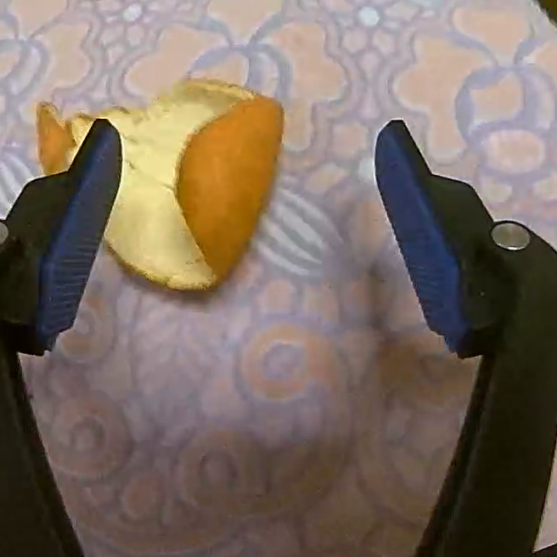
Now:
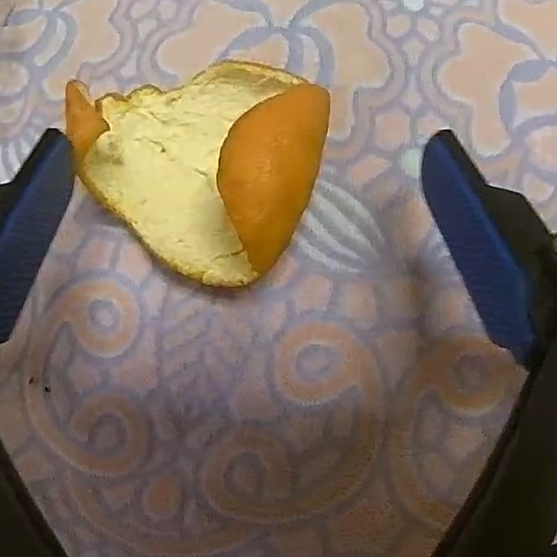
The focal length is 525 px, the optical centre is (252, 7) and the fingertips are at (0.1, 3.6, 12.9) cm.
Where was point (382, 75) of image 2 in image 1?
[339, 87]
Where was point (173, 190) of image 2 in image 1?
[140, 203]
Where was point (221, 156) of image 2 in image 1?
[180, 168]
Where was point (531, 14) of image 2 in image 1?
[487, 23]
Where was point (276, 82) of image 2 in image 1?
[233, 98]
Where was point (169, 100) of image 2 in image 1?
[136, 120]
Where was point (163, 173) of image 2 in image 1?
[131, 188]
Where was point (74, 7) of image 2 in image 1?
[47, 35]
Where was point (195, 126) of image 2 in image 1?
[160, 142]
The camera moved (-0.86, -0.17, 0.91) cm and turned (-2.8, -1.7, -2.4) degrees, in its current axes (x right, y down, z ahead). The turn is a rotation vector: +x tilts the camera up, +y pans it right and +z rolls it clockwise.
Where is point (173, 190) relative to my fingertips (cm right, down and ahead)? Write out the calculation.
Match in image 1: (140, 203)
Lens distortion: too large to triangulate
Depth ~ 13.6 cm
Right of the camera ~ -2.2 cm
Down from the camera ~ 5.0 cm
Offset = (right, down, depth) - fingertips = (-2.2, 5.0, 13.6) - (0.1, 3.6, 12.9) = (-2.3, 1.4, 0.7) cm
Between the fingers? maybe
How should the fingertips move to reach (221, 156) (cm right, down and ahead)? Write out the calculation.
Match in image 1: (180, 168)
Lens distortion: too large to triangulate
Depth ~ 11.7 cm
Right of the camera = (x - centre x) * depth / focal length = (221 - 252) * 11.7 / 525 = -0.7 cm
Down from the camera = (y - centre y) * depth / focal length = (156 - 7) * 11.7 / 525 = 3.3 cm
Offset = (right, down, depth) - fingertips = (-0.7, 3.3, 11.7) - (0.1, 3.6, 12.9) = (-0.8, -0.3, -1.2) cm
Between the fingers? yes
